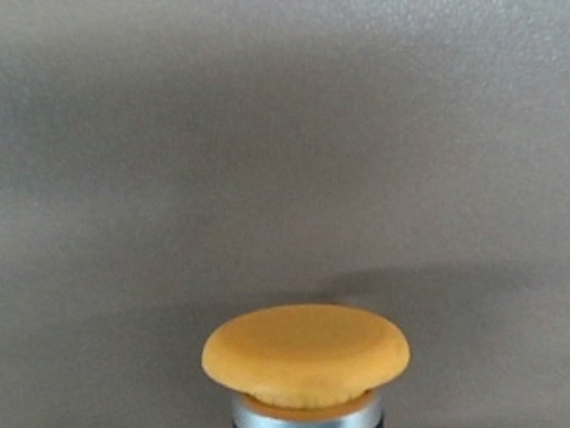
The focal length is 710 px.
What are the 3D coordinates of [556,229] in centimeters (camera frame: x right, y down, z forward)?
(6.4, 0.4, 16.2)

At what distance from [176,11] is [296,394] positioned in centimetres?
8.6

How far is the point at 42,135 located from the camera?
0.550ft

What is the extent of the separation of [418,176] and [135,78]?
67mm

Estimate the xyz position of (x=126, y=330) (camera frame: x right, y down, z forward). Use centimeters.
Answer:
(-3.9, 2.9, 17.6)

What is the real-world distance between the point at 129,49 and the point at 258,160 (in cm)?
3.6

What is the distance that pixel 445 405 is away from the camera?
0.173 m

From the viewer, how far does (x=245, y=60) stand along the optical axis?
6.31 inches

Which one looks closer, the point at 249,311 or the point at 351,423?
the point at 351,423

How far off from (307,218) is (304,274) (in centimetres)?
1.4

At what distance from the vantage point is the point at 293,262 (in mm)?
169

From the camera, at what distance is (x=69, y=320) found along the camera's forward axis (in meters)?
0.176

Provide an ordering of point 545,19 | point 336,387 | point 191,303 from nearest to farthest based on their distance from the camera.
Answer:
point 336,387 < point 545,19 < point 191,303

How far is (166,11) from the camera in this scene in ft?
0.523

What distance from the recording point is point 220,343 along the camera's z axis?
142 millimetres

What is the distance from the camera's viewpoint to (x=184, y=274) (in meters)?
0.172

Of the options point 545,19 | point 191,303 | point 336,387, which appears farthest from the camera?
point 191,303

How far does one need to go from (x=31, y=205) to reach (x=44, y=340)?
0.111ft

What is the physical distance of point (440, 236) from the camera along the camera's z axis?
0.164 metres

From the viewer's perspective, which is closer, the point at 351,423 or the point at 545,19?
the point at 351,423

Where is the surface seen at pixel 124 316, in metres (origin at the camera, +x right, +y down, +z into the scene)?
(-0.039, 0.025, 0.175)

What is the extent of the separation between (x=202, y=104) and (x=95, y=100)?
0.024 metres

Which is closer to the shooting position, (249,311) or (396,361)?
(396,361)
